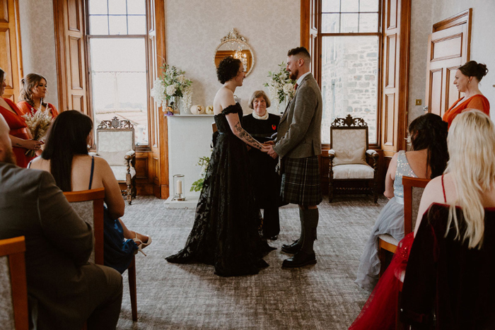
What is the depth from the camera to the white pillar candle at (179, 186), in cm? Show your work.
Edges: (179, 179), (179, 194)
Real size across the view ≈ 20.2 cm
Apparent size = 194 - 179 = 15 px
Focal length ≈ 390 px
Depth = focal length * real size / apparent size = 390 * 20.2 / 15 = 525.2 cm
